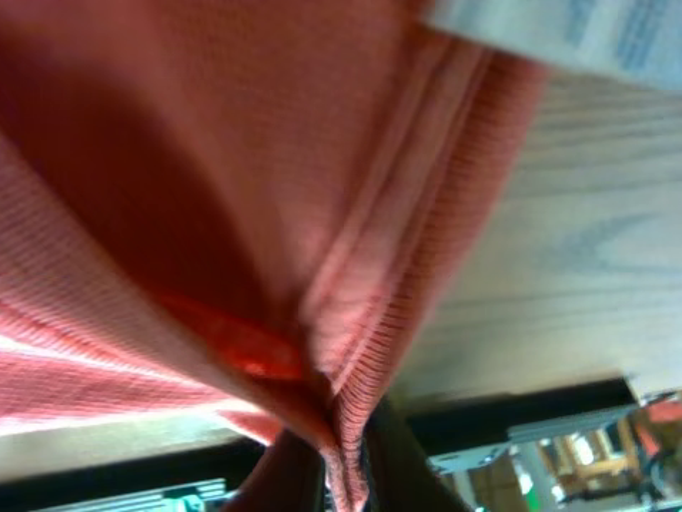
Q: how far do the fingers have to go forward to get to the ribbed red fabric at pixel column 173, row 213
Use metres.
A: 0.040 m
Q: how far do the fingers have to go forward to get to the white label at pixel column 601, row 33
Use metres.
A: 0.046 m
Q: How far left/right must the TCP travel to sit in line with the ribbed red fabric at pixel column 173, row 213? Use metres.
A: 0.043 m left
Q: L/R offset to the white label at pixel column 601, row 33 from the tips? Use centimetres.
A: 6.0 cm right
